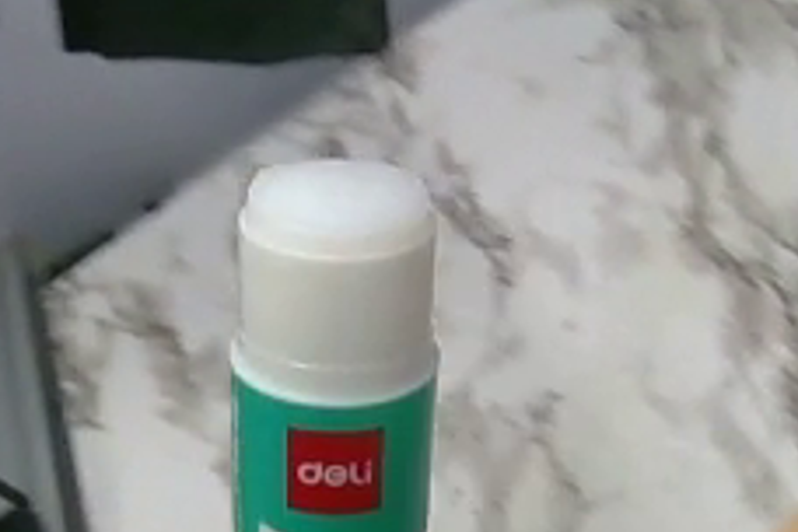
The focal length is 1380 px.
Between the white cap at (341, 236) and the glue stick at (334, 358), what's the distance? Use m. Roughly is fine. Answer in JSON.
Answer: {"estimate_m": 0.01}
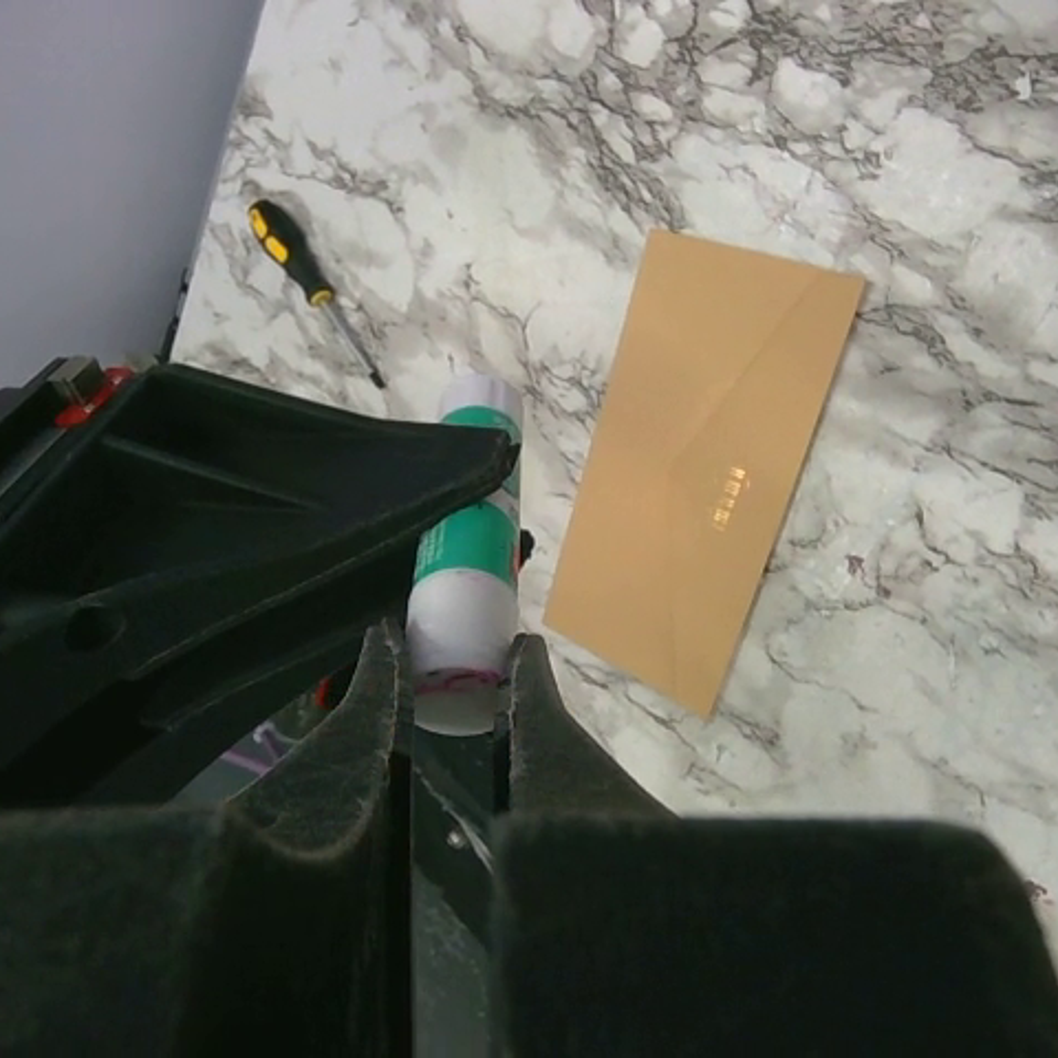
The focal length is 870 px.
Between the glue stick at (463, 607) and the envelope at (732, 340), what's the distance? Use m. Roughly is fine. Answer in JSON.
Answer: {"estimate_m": 0.30}
